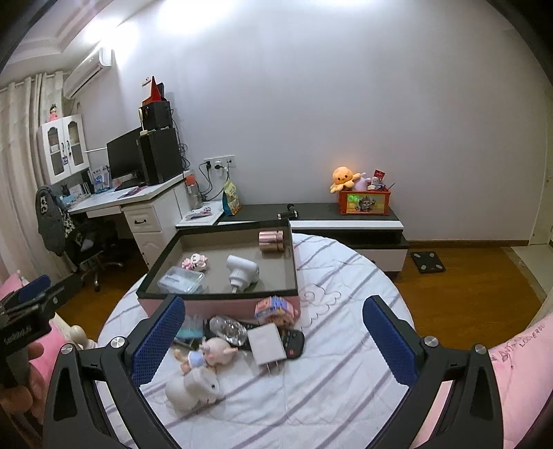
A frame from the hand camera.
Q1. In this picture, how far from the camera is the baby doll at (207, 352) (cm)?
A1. It's 23.6 cm away.

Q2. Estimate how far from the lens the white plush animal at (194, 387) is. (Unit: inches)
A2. The depth is 7.2 in.

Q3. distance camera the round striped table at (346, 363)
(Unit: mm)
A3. Estimated at 228 mm.

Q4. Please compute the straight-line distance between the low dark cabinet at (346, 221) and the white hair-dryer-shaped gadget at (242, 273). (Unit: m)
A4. About 0.985 m, straight-line.

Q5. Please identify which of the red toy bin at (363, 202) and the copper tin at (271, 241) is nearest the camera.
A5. It's the copper tin.

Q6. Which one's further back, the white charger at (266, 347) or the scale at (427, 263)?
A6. The scale is the farther one.

